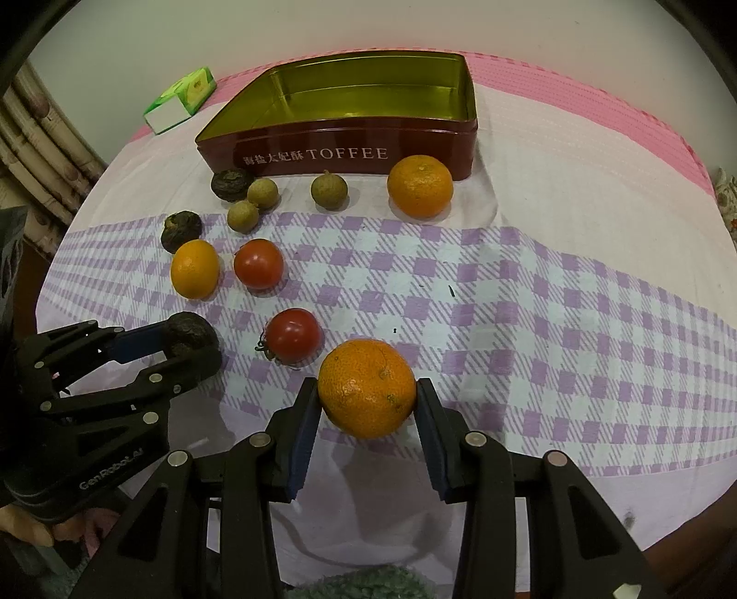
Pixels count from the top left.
From the look of it, the spot at pixel (544, 176) is 17.6 centimeters from the camera.
From the look of it, the mandarin seen at (366, 387) is 10.1 centimeters from the camera.
From the look of it, the spot at pixel (287, 318) is 13.5 centimeters from the camera.
From the look of it, the spot at pixel (519, 265) is 14.2 centimeters from the camera.
From the look of it, the spot at pixel (330, 493) is 12.3 centimeters from the camera.
From the look of it, the spot at pixel (325, 431) is 13.6 centimeters from the camera.
The spot at pixel (601, 362) appears at a camera distance of 12.3 centimeters.
The picture puts the spot at pixel (348, 302) at a depth of 16.0 centimeters.
